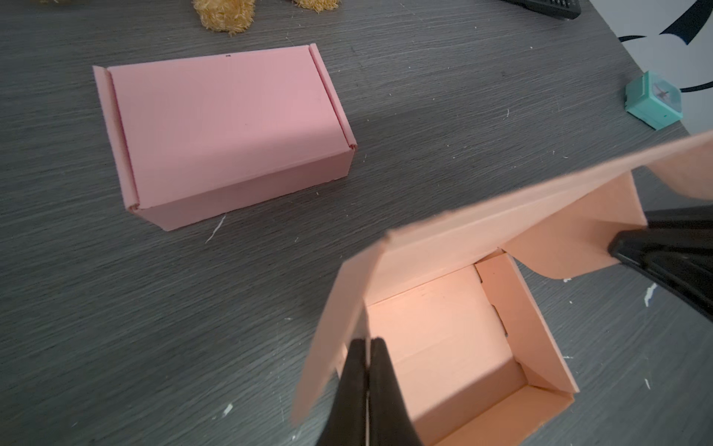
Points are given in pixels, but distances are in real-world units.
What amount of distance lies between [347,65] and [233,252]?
0.21 meters

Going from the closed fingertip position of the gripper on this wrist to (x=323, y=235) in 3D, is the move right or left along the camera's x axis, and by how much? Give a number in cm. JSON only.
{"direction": "left", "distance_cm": 3.5}

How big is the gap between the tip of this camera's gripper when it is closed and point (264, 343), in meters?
0.12

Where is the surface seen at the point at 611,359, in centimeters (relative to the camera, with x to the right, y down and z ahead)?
(24.0, 13.4, 24.3)

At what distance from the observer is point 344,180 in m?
0.23

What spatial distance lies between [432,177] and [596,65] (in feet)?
1.23

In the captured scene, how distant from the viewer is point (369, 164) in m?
0.24

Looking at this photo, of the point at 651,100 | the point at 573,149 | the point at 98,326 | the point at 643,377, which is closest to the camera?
the point at 98,326

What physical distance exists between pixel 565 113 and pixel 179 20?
466 mm

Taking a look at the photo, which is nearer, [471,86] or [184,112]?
[184,112]

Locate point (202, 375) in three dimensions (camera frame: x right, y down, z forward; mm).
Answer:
(-109, 102, 167)

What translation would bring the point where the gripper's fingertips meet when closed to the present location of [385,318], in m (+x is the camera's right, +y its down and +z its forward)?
(0.016, 0.025, 0.099)

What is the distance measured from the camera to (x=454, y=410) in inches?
7.47

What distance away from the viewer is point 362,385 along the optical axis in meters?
0.07

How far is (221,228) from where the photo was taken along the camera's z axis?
196 mm

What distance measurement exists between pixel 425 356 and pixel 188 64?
0.27 m

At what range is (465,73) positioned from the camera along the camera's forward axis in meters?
0.32

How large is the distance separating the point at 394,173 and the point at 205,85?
0.17 metres

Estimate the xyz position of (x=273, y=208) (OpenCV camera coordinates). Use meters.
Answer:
(-0.078, -0.003, 0.210)

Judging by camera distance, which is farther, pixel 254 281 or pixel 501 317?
pixel 501 317

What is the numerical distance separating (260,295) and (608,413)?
32.1cm

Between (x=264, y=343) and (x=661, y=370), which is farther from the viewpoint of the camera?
(x=661, y=370)

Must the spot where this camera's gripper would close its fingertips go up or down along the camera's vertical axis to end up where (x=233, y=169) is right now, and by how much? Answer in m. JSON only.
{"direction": "up", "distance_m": 0.079}

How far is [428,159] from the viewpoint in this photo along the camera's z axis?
0.26 metres

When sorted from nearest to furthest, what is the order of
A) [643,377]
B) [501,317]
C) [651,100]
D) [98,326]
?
[98,326]
[501,317]
[643,377]
[651,100]

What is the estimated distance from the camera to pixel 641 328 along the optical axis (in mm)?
262

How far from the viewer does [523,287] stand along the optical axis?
19.2cm
